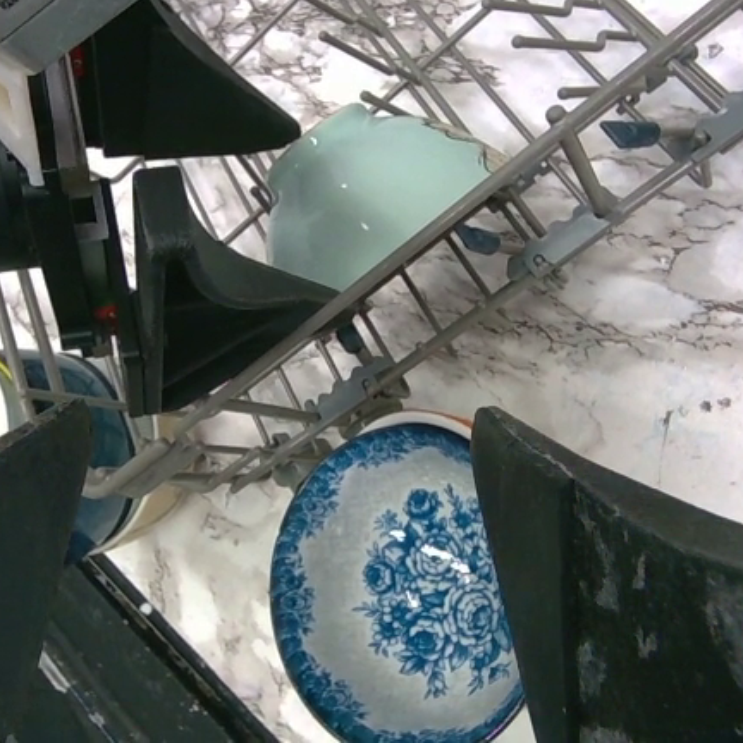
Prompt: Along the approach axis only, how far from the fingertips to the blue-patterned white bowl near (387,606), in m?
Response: 0.018 meters

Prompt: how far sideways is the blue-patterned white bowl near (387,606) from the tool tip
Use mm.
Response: right 43 millimeters

